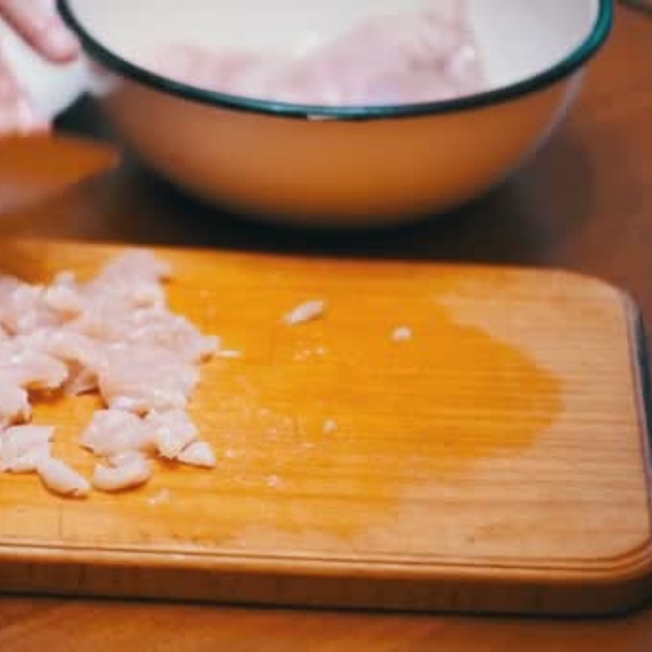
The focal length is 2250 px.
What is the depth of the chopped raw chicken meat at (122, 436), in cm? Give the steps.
Edges: (80, 436), (154, 435)
Real size ≈ 2.1 cm
Size in the image = √((154 − 80)² + (436 − 435)²) = 74 px
Distance from the camera = focal length × real size ÷ size in the image = 2250 × 2.1 ÷ 74 = 63.9 cm
